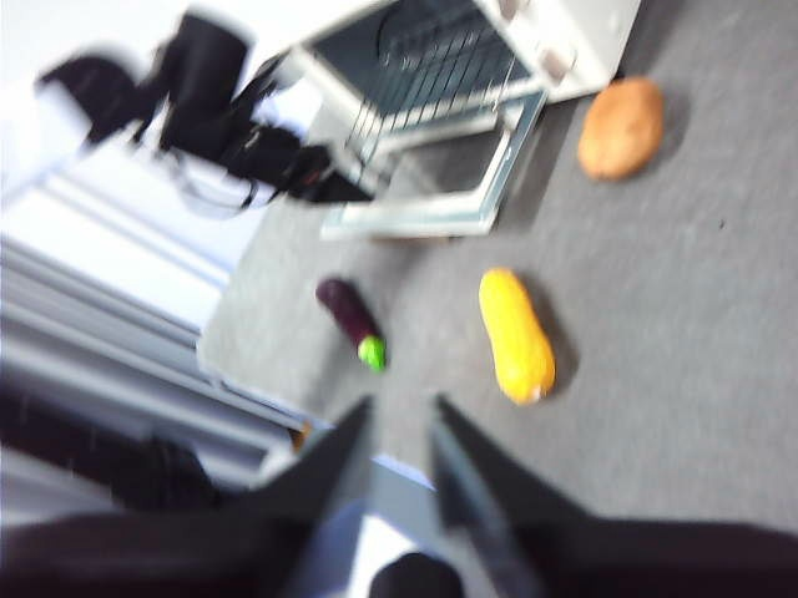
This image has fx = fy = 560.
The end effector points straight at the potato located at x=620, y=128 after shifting 17.3 centimeters right and 3.4 centimeters up.
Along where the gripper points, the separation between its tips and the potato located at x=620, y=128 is 36.2 centimeters.
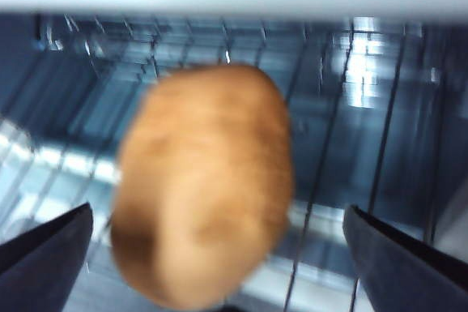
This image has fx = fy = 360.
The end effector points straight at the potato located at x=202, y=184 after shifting 0.6 centimeters left and 2.6 centimeters up.
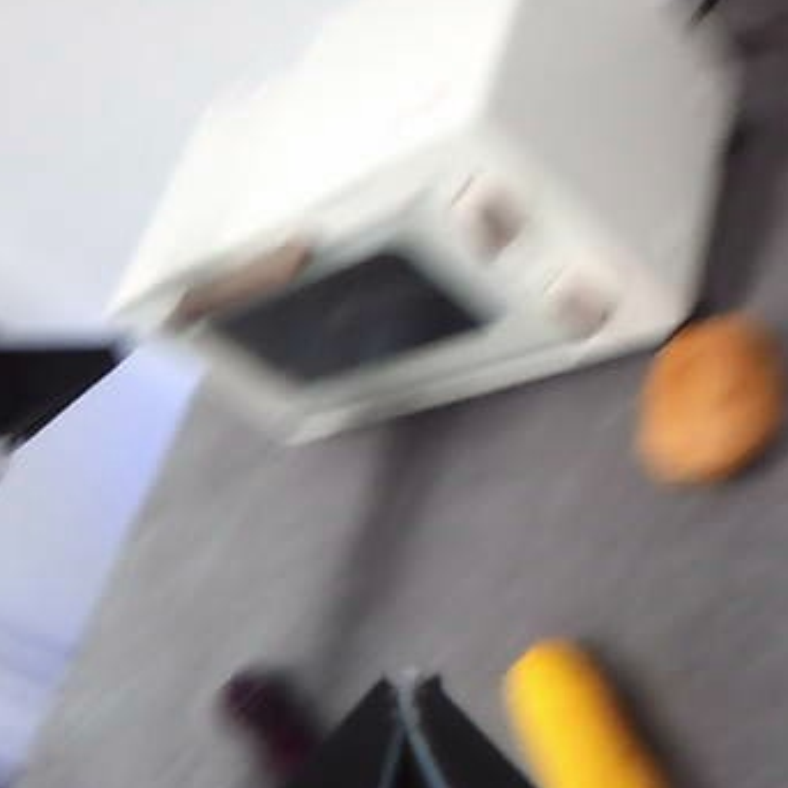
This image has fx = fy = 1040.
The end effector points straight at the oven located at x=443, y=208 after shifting 1.6 centimeters right and 1.9 centimeters up.
